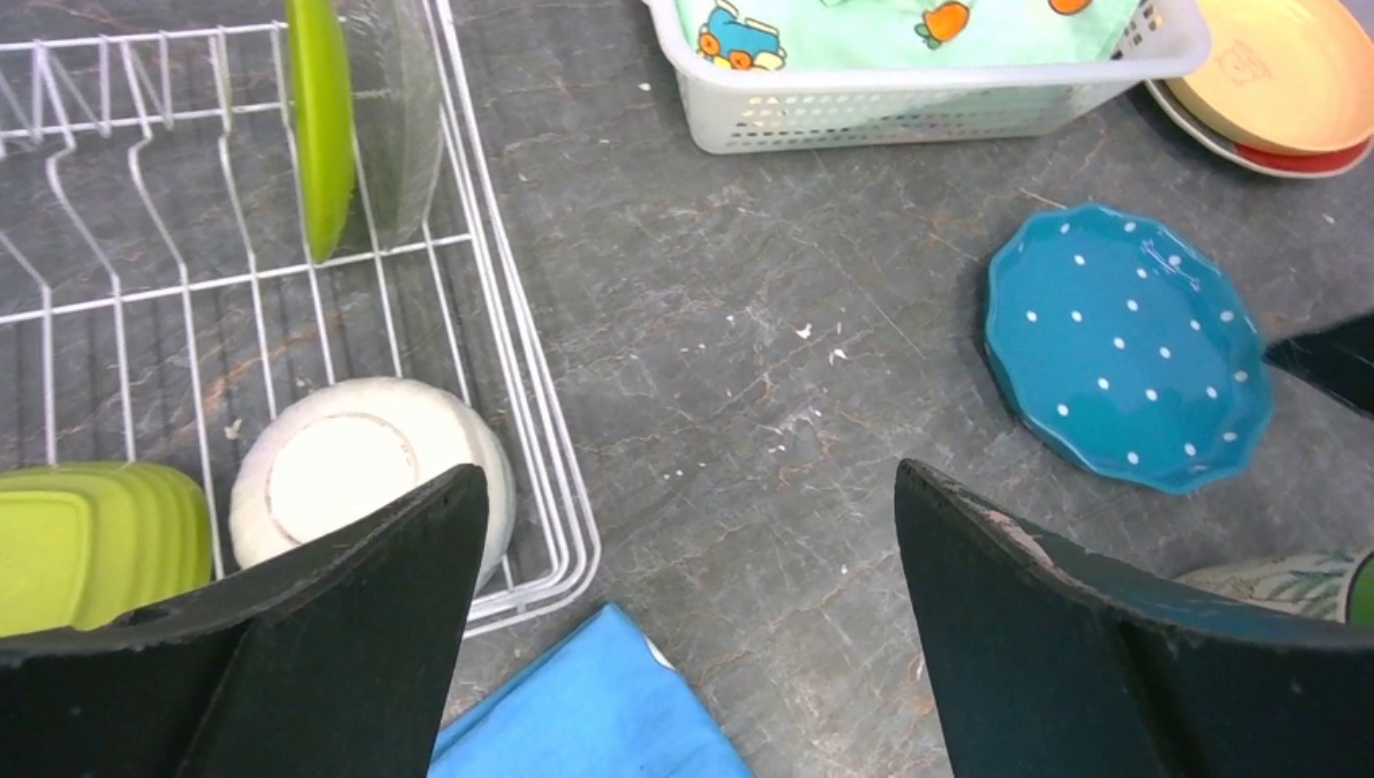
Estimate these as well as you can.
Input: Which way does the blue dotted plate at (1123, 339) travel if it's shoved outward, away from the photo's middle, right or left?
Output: Right
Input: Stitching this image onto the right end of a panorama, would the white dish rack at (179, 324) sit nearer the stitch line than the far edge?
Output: Yes
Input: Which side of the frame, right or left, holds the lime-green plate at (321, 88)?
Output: Left
